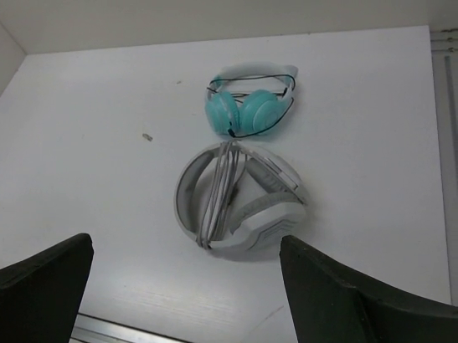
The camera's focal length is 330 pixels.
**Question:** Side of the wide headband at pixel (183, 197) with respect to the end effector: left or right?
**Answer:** Left, as far as I can tell.

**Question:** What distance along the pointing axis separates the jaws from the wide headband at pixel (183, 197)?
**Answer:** Around 298 millimeters forward.

